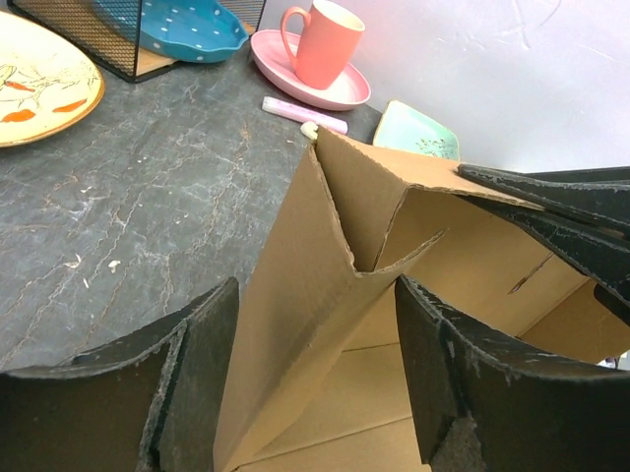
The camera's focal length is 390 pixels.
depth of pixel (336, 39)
It's about 53.0 cm away.

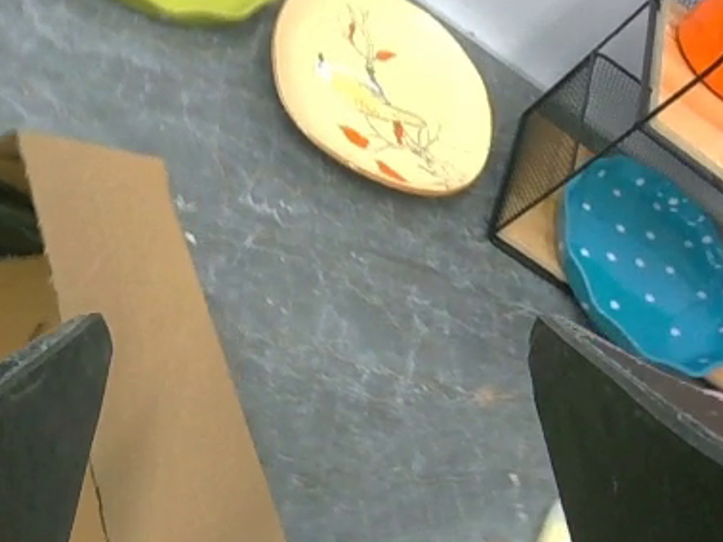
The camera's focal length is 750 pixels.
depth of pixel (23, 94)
It's about 44.7 cm away.

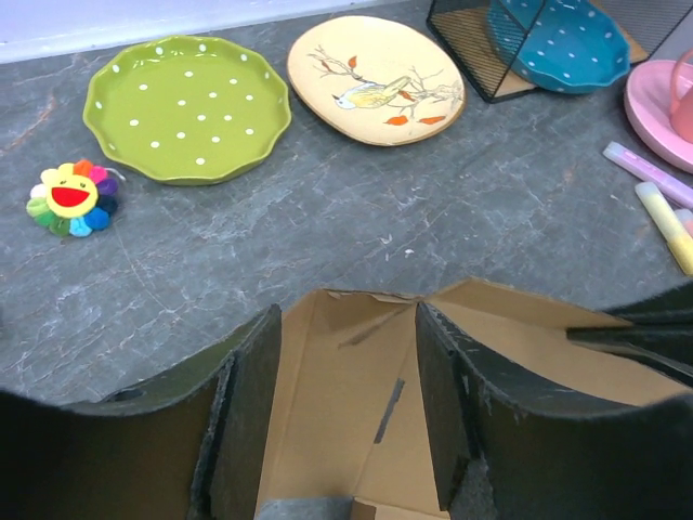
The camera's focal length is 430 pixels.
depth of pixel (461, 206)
It's about 44.3 cm away.

